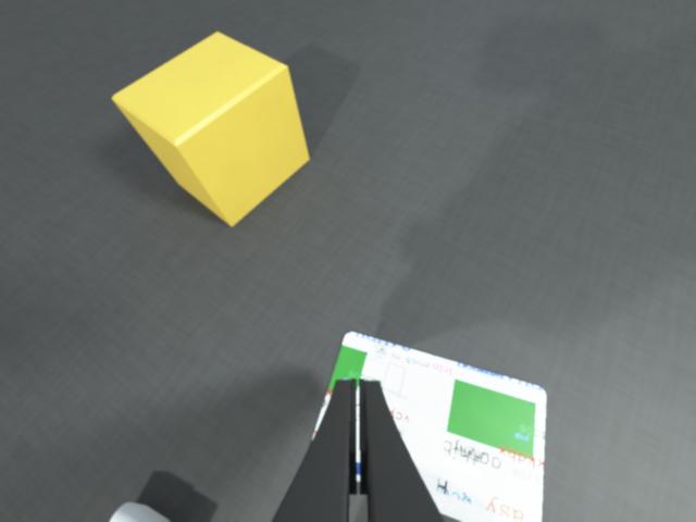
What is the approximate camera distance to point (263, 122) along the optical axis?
157mm

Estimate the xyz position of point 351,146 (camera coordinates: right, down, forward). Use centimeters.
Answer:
(0.2, -7.3, 20.6)

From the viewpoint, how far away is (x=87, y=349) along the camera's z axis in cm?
15.5

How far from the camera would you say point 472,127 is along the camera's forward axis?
206mm

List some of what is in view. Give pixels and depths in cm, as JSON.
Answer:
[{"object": "block", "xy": [220, 123], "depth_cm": 13.9}, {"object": "card", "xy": [458, 429], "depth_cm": 12.9}]

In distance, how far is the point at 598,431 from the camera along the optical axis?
126 millimetres

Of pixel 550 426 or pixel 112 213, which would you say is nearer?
pixel 550 426

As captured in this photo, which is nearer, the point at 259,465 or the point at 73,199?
the point at 259,465

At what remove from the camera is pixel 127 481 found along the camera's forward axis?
0.129m

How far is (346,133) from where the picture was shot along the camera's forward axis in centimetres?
21.2

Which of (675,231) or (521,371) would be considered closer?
(521,371)

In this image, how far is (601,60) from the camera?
0.748ft

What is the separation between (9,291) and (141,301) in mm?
77

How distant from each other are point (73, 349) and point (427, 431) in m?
0.168

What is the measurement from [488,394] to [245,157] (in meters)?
0.155

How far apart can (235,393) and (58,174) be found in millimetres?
195

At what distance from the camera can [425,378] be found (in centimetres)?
13.8

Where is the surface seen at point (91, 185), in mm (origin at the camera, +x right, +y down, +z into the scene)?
(-162, -48, 206)
